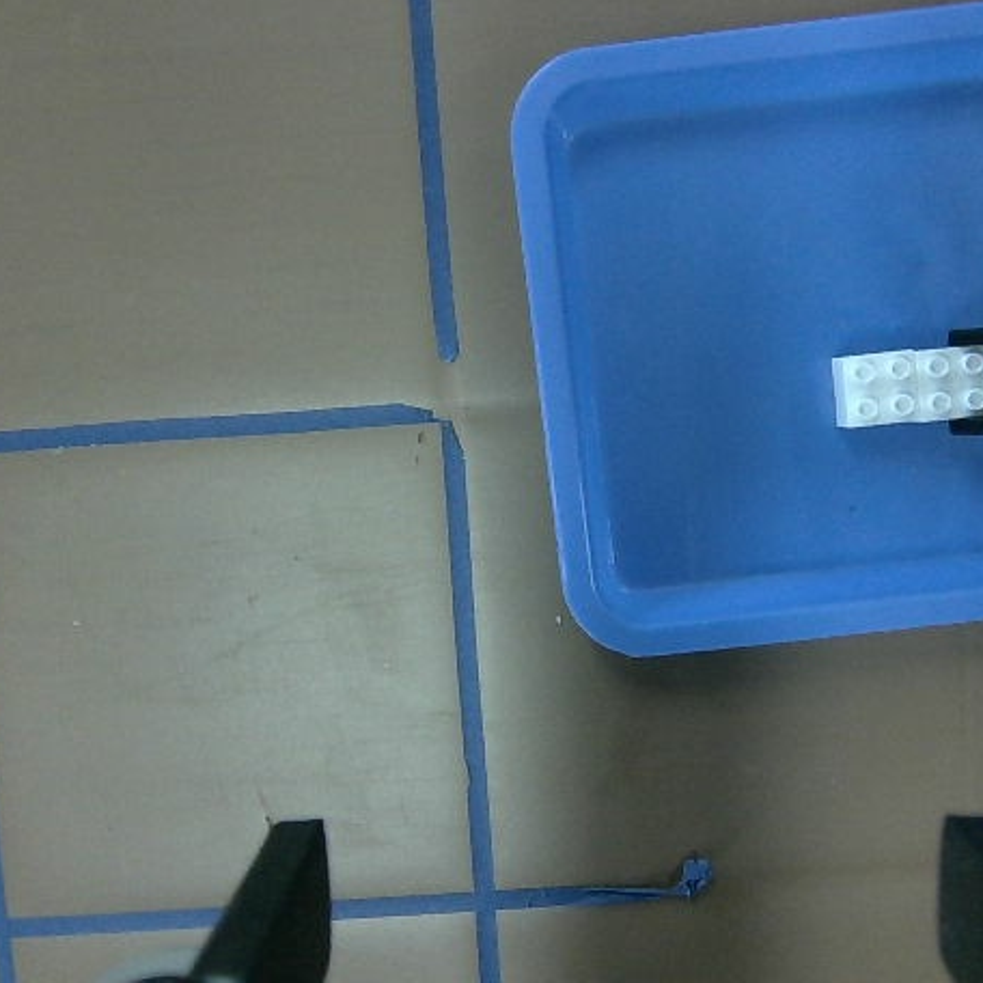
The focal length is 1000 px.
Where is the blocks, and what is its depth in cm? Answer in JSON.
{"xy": [912, 386], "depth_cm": 44.7}
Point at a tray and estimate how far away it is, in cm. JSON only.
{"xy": [729, 272], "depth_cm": 46.3}
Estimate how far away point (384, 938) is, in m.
0.49
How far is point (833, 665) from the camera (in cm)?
47.8
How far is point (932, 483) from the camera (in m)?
0.47
